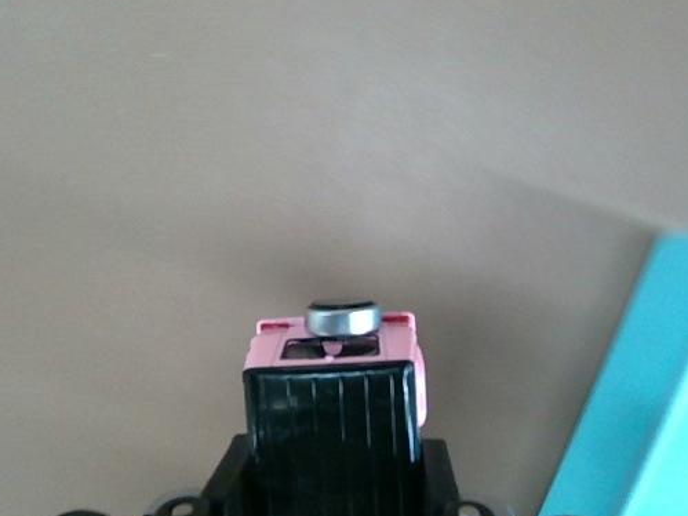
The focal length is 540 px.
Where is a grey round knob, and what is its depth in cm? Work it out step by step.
Pixel: (330, 316)
Edge pixels: (306, 318), (379, 318)
Apparent size = 379 − 306 = 73 px
True size ≈ 2.0 cm
Distance from the camera = focal length × true size ÷ apparent size = 540 × 2.0 ÷ 73 = 14.8 cm
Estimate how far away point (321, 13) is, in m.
0.322
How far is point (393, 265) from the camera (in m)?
0.342
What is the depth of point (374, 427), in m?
0.133
